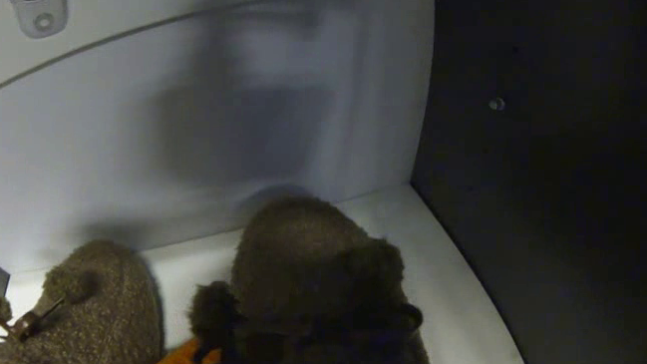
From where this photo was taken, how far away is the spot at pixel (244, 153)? around 6.9 inches
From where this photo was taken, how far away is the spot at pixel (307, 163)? around 7.9 inches
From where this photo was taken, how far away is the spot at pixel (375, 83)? around 6.7 inches
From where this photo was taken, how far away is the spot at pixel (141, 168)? around 6.1 inches
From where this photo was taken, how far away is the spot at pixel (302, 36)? around 5.4 inches
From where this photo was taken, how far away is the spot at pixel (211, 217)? around 8.1 inches
